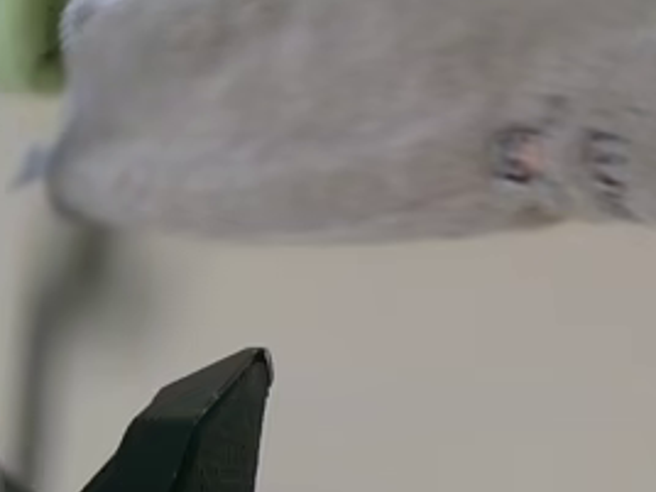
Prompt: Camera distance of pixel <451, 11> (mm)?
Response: 263

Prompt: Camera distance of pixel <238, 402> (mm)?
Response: 117

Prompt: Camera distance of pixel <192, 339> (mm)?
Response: 383

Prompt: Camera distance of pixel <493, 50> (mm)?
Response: 251

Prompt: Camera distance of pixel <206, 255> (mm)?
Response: 382

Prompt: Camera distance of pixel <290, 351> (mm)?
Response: 323

